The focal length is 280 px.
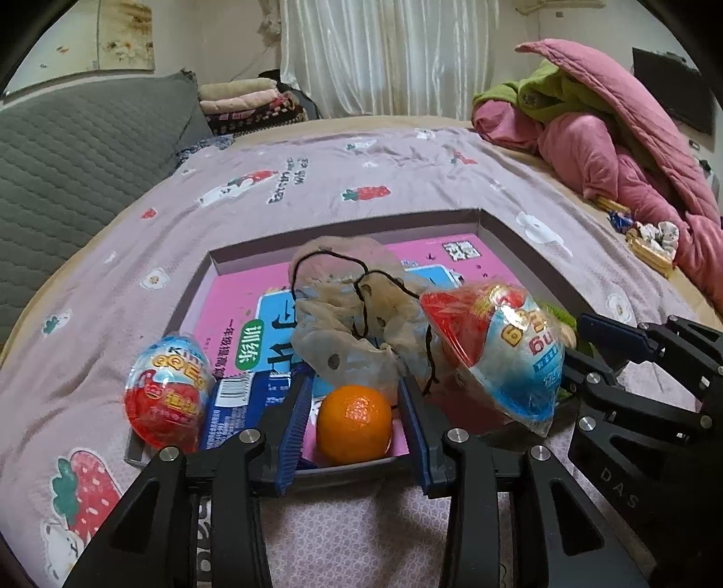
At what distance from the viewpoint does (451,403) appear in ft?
0.435

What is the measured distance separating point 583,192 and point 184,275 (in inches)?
27.76

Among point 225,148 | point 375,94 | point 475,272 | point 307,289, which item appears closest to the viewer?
point 307,289

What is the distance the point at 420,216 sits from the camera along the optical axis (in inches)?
10.96

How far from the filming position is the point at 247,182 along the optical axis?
1.596 feet

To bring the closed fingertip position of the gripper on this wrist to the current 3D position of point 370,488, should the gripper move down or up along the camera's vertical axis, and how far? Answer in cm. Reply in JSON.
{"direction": "down", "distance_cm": 5.4}

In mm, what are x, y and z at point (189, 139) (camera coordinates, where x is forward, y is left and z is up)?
(1053, 870, 889)

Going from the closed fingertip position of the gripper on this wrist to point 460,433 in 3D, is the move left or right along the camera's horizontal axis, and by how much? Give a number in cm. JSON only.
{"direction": "right", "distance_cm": 3.2}

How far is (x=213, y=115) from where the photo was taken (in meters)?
1.276

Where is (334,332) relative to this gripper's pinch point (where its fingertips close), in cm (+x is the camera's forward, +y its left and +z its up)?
(1.4, 1.1, 2.4)

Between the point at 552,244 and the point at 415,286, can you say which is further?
the point at 552,244

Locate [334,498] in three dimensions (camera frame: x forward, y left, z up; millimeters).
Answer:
(116, 11, -94)

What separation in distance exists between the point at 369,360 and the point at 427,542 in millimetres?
99

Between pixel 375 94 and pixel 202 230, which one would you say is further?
pixel 375 94

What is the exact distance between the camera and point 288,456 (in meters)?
0.077

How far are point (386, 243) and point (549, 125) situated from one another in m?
0.690

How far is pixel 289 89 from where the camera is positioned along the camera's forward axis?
5.647 ft

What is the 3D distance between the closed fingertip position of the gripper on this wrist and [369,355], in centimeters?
1.6

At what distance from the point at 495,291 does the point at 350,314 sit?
79 millimetres

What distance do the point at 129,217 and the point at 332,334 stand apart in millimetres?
676

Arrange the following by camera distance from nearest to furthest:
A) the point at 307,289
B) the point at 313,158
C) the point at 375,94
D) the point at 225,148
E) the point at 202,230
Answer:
1. the point at 307,289
2. the point at 202,230
3. the point at 313,158
4. the point at 225,148
5. the point at 375,94

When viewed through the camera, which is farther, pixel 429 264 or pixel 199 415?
pixel 429 264

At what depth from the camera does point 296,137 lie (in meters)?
0.860

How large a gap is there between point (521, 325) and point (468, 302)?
0.082ft

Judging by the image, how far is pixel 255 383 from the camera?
0.138 m

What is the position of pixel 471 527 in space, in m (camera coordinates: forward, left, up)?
(0.043, -0.025, -0.047)

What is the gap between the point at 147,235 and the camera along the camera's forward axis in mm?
368
